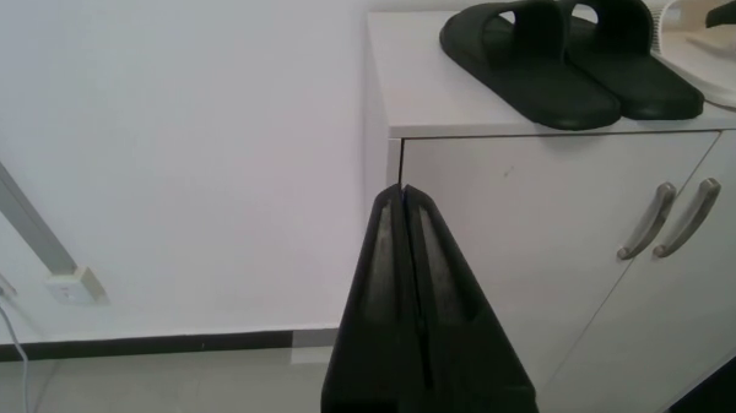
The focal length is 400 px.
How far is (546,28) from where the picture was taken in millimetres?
287

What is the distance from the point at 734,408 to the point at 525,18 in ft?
2.353

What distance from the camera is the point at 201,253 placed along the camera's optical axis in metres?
0.617

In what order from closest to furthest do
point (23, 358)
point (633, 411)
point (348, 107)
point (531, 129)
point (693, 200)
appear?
1. point (531, 129)
2. point (693, 200)
3. point (348, 107)
4. point (633, 411)
5. point (23, 358)

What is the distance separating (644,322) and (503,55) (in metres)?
0.327

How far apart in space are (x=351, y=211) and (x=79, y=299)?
0.466 m

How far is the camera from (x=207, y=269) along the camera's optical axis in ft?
2.100

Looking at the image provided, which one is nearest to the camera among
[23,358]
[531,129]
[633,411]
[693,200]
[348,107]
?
[531,129]

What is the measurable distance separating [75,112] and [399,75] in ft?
1.335

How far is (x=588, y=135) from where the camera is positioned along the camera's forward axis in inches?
9.61

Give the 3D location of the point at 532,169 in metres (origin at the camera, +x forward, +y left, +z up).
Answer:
(0.257, -0.106, 0.024)

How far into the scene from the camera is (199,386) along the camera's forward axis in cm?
73.9

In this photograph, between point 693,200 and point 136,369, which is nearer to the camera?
point 693,200

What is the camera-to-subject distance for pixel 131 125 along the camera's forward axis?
1.574ft

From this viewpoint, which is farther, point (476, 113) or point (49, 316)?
point (49, 316)

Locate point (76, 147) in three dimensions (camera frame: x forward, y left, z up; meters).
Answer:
(0.493, 0.361, 0.073)

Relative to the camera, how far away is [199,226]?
0.583 m

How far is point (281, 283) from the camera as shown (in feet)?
2.215

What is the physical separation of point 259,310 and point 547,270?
538 millimetres

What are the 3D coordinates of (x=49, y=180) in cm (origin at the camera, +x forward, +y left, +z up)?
(51.9, 41.6, 3.3)

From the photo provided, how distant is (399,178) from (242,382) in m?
0.661

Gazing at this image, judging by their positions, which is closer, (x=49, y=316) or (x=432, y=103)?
(x=432, y=103)

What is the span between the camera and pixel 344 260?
2.130ft
